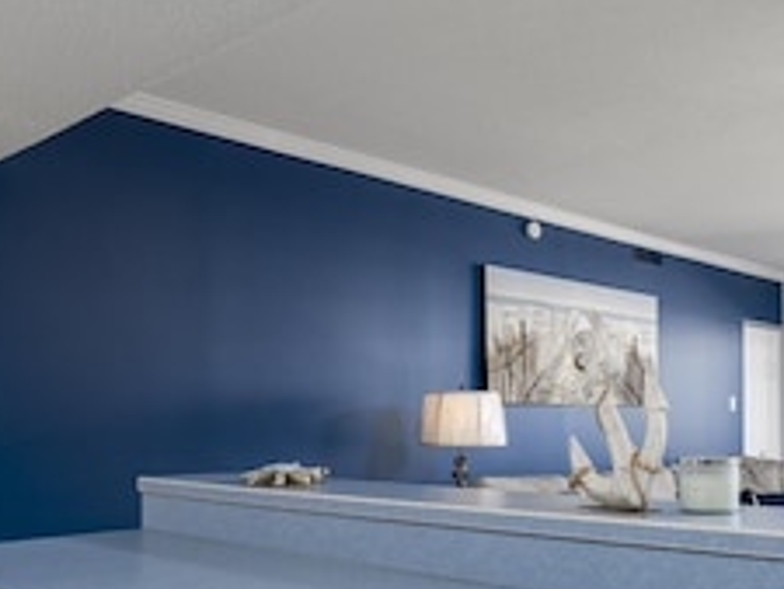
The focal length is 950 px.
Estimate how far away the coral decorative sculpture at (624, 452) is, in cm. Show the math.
Endpoints: (608, 392), (608, 509)
Physical size: about 20.8 cm
Size in pixels = 509 - 392 = 117 px
Distance = focal length * physical size / size in pixels = 950 * 20.8 / 117 = 168.9 cm
